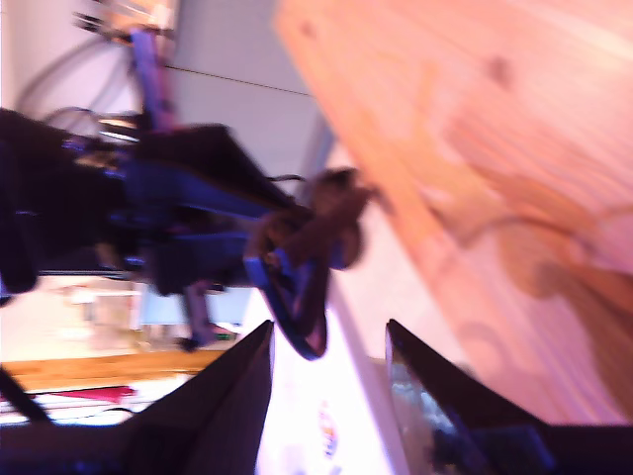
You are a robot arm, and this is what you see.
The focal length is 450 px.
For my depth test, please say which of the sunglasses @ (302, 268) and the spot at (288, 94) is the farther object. spot at (288, 94)
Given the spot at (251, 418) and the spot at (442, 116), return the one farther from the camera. spot at (442, 116)
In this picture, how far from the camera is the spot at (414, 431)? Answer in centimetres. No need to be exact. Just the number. 10
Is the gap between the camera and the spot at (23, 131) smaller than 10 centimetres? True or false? false
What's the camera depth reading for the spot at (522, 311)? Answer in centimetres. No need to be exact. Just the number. 24
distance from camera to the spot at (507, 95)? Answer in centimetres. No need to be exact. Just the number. 26
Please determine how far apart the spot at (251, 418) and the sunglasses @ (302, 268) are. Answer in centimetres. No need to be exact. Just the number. 5
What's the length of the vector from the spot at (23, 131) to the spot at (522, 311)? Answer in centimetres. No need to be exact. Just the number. 28
